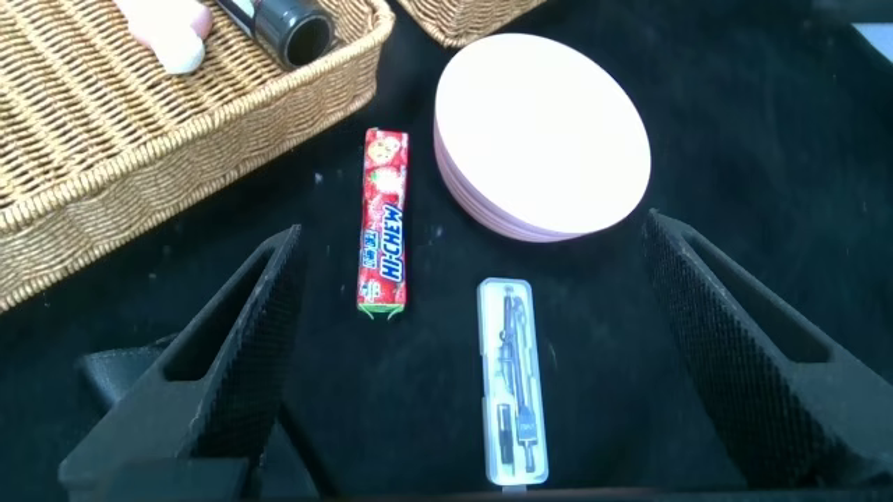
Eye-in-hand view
Question: Give me the width of the red candy pack @ [385, 162], please.
Answer: 25 mm

Question: Depth reading at the red candy pack @ [385, 162]?
Answer: 303 mm

